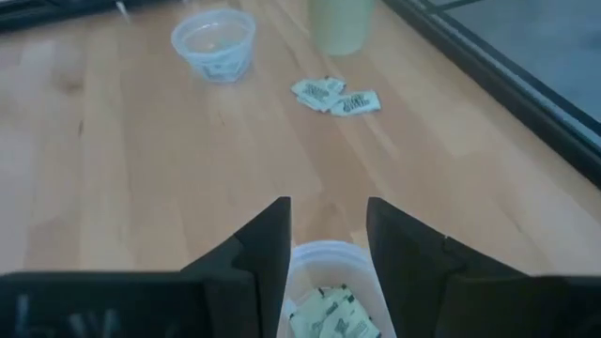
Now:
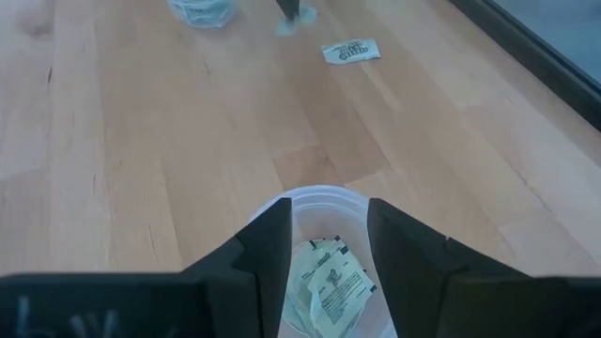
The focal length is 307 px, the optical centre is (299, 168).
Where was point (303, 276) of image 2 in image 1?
[314, 325]
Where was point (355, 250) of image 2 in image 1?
[361, 297]
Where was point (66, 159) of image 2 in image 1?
[93, 207]
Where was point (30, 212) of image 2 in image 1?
[60, 259]
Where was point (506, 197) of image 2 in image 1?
[503, 245]
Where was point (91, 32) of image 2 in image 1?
[117, 86]
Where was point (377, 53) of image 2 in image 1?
[378, 106]
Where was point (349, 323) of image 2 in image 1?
out of view
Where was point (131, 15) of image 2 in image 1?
[154, 70]
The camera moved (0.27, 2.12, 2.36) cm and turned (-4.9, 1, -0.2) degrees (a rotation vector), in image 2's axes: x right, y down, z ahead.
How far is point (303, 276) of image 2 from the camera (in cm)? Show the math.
Same point in image 1: (314, 325)
Lens distortion: small
Corrected for the turn = (314, 325) rotated by (4.9, -1, 0.2) degrees = (308, 293)
Disparity in y = 293 - 276 = 17 px
Pixels from centre = 293 - 168 = 125 px
Depth = (focal length * move down - pixels from centre * move ahead) / disparity = (307 * 2.12 - 125 * 2.36) / 17 = (650.84 - 295) / 17 = 355.84 / 17 = 20.9 cm
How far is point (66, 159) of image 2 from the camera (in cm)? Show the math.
Same point in image 1: (93, 207)
Lens distortion: small
Corrected for the turn = (93, 207) rotated by (4.9, -1, 0.2) degrees = (87, 180)
Disparity in x = 87 - 66 = 21 px
Pixels from centre = 87 - 299 = -212 px
Depth = (focal length * move right - pixels from centre * move ahead) / disparity = (307 * 0.27 - (-212) * 2.36) / 21 = (82.89 - (-500.32)) / 21 = 583.21 / 21 = 27.8 cm
